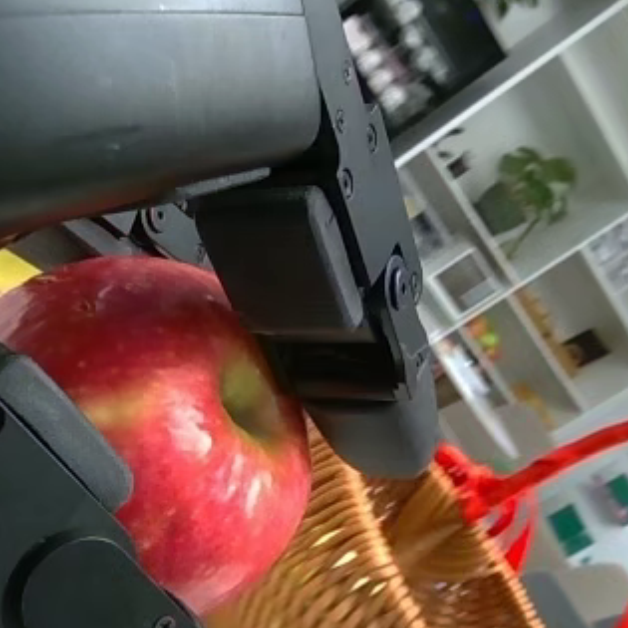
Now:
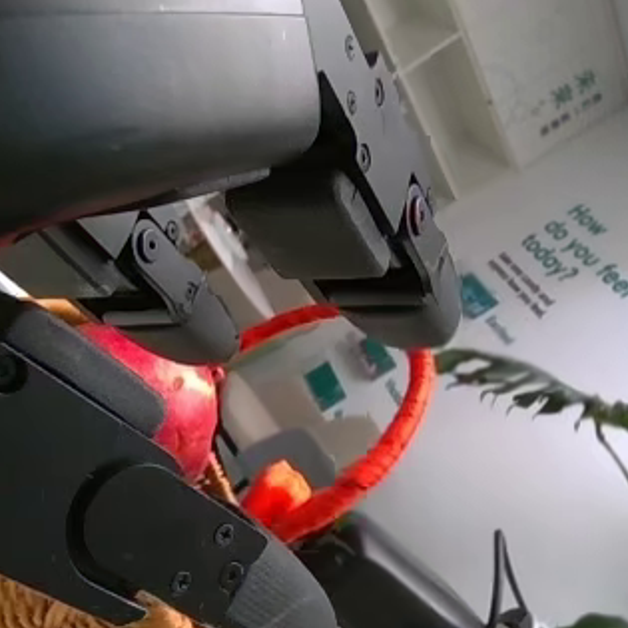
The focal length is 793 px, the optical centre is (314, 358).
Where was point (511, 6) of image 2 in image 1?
out of view
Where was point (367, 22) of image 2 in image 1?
[607, 155]
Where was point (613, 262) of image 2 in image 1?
out of view
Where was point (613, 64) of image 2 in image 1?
out of view
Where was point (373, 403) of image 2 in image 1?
[626, 553]
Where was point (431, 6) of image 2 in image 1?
out of view
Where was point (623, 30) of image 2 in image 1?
out of view
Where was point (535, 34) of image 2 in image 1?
out of view
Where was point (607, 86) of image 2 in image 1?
out of view
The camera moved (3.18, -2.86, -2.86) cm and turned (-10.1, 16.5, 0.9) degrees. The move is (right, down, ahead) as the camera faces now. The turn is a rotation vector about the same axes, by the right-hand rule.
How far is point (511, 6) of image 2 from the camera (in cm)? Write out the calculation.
In image 1: out of view, so can't triangulate
Estimated depth: about 364.8 cm
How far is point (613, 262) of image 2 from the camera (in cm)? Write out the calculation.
In image 1: out of view, so can't triangulate
Estimated depth: about 339.3 cm
